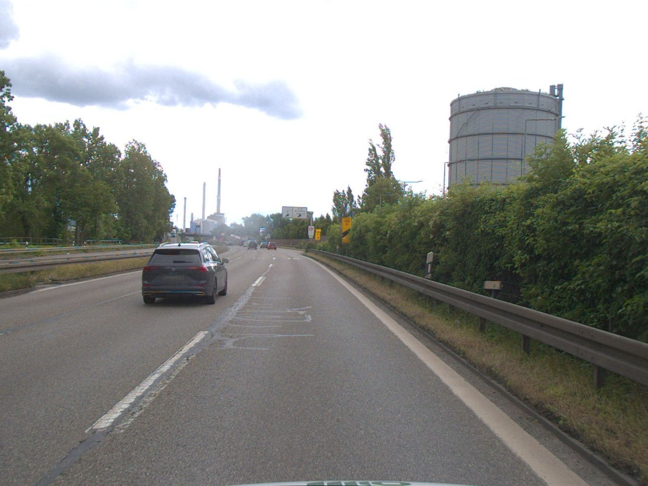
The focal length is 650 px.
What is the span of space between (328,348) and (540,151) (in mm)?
3970

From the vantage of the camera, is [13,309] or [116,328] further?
[13,309]

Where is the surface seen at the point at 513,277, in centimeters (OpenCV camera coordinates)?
(326, 57, 1127)

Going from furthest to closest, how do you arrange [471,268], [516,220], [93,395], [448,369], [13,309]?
[13,309]
[471,268]
[516,220]
[448,369]
[93,395]

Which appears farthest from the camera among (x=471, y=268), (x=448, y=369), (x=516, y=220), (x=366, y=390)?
(x=471, y=268)

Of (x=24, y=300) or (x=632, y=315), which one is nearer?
(x=632, y=315)

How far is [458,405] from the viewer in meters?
6.26

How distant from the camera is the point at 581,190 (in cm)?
796

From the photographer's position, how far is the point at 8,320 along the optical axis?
506 inches

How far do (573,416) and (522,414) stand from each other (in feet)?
2.24

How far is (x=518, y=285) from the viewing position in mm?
10993

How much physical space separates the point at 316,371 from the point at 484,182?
866cm

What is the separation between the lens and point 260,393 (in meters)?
6.64

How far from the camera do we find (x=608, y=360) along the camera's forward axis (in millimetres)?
5690

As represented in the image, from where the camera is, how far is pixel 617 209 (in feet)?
22.6

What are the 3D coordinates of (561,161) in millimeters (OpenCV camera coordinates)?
(3262, -1064, 8968)

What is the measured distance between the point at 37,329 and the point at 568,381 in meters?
8.99

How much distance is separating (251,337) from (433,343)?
2916 mm

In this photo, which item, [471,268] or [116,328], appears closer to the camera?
[116,328]

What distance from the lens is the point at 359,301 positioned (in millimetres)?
17739

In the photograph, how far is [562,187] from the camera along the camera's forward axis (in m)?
8.57

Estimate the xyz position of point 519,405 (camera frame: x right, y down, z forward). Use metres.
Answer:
(1.86, 1.47, 6.22)

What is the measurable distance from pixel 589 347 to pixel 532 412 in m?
0.78
